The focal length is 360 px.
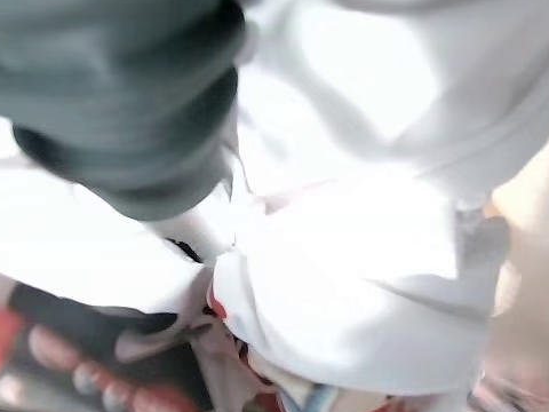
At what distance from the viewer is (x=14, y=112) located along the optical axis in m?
0.075

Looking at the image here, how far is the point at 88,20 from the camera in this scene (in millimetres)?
81

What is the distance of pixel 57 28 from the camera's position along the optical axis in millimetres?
82

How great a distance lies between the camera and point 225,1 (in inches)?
3.09

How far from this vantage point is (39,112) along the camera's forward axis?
0.269ft

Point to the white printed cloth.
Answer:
[395, 206]

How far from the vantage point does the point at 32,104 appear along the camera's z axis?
0.076 meters

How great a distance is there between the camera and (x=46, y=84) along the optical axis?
3.25 inches

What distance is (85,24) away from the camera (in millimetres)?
82
